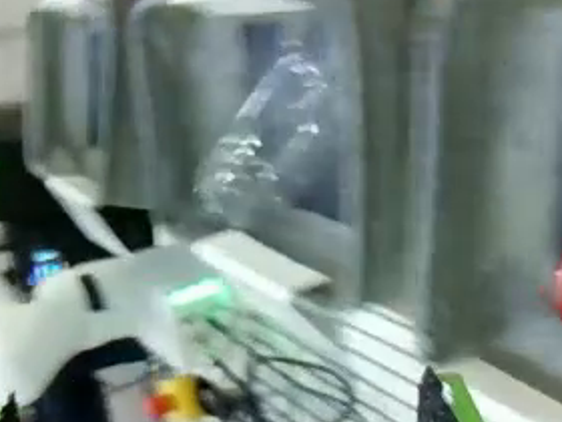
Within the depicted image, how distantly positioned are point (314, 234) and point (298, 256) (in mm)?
29

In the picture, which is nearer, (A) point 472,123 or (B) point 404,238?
(A) point 472,123

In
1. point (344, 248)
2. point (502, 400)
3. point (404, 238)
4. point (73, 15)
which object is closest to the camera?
point (502, 400)

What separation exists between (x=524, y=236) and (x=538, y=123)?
70 mm

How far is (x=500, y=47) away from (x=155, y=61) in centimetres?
34.7

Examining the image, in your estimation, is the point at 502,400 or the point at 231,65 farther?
the point at 231,65

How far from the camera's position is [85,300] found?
100.8 cm

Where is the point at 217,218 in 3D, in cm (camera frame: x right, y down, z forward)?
(-5.8, 0.6, 67.3)

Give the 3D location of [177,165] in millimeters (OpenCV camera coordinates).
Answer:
(-97, -43, 688)

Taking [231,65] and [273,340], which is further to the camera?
[273,340]

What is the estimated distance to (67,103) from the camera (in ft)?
3.138

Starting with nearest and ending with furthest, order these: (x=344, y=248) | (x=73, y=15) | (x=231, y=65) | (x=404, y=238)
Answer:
(x=404, y=238) → (x=344, y=248) → (x=231, y=65) → (x=73, y=15)

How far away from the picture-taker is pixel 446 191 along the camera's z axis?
0.408 metres

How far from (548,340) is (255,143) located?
0.292 m

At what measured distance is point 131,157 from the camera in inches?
29.08

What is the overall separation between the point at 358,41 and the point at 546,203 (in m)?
0.151

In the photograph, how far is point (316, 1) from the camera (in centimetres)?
46.5

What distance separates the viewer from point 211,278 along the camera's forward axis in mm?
998

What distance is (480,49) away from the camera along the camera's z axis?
0.401 meters

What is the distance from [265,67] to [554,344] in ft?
1.155

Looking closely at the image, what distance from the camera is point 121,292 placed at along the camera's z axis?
1.011m

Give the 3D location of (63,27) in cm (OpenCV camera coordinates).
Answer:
(-28.3, -24.5, 91.7)

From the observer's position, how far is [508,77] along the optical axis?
1.367 feet
